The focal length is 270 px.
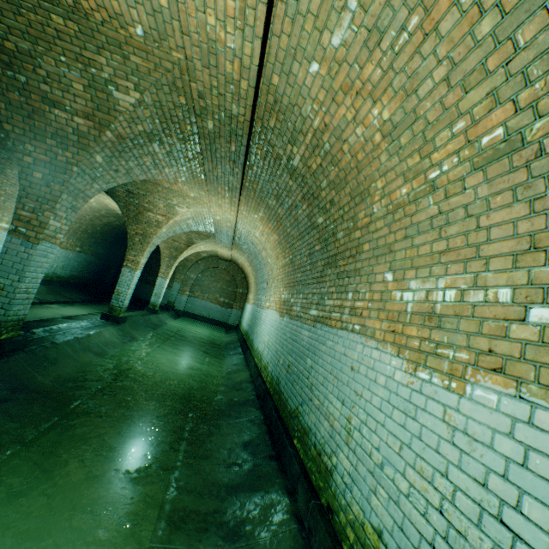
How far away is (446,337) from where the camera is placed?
181cm

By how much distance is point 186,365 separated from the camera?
8367mm

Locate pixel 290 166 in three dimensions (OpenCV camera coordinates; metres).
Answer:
(0.25, -1.69, 4.32)

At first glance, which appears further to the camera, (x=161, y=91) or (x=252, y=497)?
(x=161, y=91)

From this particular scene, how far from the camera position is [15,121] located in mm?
4102

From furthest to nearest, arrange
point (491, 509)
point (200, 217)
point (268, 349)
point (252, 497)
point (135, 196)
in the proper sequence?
1. point (200, 217)
2. point (135, 196)
3. point (268, 349)
4. point (252, 497)
5. point (491, 509)

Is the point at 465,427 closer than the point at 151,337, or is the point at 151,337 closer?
the point at 465,427

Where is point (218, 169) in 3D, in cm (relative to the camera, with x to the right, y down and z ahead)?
(-113, -212, 554)

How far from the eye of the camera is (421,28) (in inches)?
69.6

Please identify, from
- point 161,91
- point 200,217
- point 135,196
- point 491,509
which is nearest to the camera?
point 491,509

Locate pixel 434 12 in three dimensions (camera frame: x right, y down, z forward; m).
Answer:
(0.97, -1.59, 1.66)

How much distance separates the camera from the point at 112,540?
2439 millimetres

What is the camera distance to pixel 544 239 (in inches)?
53.4

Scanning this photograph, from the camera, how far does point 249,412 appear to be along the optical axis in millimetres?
5258

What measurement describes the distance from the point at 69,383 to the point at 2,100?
4479 mm

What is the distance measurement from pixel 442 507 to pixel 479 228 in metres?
1.63

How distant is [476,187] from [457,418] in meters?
1.41

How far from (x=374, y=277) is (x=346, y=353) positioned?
0.92m

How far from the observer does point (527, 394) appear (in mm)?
1281

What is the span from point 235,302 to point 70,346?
45.3 ft

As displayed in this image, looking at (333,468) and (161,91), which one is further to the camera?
(161,91)

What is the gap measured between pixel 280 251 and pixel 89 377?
4.99 meters

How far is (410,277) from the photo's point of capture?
2.30 meters
